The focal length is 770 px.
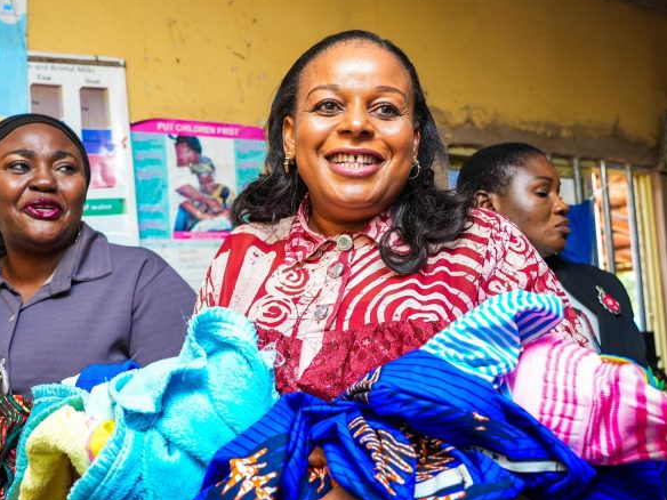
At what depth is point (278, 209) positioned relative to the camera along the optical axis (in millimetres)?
1756

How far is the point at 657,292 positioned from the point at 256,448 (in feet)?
17.6

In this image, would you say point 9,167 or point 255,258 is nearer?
point 255,258

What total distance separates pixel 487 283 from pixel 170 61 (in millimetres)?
2558

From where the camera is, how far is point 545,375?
1106 mm

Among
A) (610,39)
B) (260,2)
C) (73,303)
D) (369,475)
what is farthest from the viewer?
(610,39)

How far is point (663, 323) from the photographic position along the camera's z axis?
582 centimetres

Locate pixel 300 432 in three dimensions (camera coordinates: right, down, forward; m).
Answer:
(-0.05, 0.26, 1.11)

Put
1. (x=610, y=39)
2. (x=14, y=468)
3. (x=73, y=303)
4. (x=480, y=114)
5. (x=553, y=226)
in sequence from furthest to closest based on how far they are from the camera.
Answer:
(x=610, y=39), (x=480, y=114), (x=553, y=226), (x=73, y=303), (x=14, y=468)

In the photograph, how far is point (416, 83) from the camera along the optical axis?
1.69 m

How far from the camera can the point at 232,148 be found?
3.70m

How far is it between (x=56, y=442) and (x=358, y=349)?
52 centimetres

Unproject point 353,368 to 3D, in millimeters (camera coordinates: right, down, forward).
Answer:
(33, 201, 1310)

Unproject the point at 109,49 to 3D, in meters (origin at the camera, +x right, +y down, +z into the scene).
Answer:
(-1.00, -0.90, 3.36)

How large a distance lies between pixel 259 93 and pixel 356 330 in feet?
8.82

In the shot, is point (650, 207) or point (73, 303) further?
point (650, 207)

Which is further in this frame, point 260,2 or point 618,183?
point 618,183

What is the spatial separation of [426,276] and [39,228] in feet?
4.27

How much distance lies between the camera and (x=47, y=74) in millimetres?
3161

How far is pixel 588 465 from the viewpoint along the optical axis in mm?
1076

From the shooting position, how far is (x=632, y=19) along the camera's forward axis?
19.3 ft

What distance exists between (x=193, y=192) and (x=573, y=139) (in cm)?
294

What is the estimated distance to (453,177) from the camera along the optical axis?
4.58 meters
